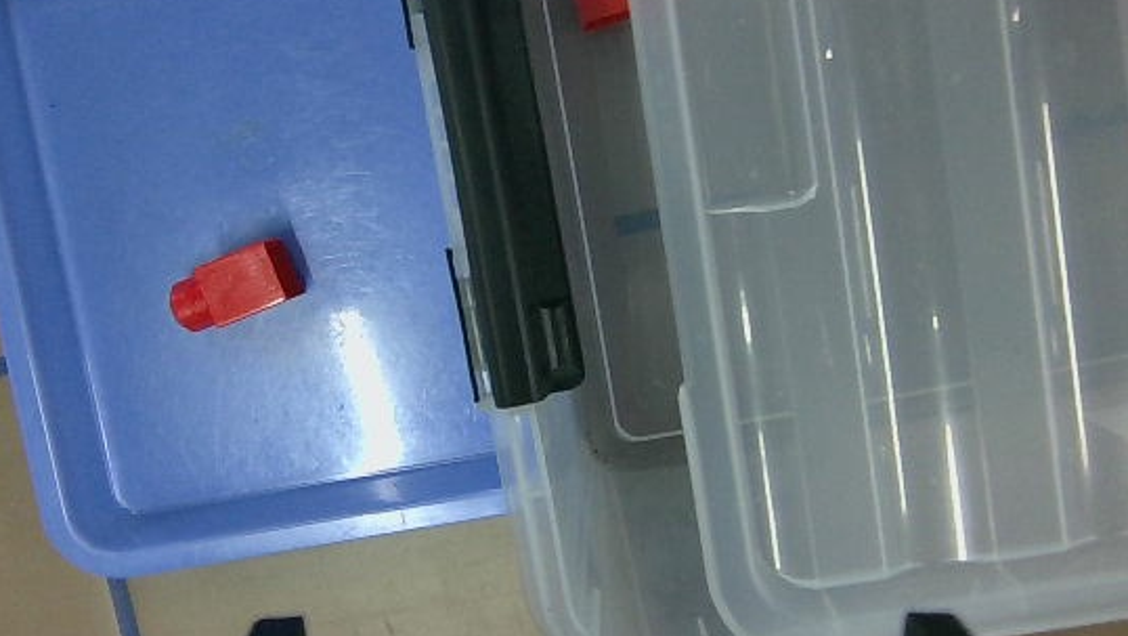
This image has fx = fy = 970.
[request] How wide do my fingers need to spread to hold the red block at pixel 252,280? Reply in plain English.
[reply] The red block at pixel 252,280: about 0.031 m.
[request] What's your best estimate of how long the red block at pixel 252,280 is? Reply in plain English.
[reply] About 0.062 m.
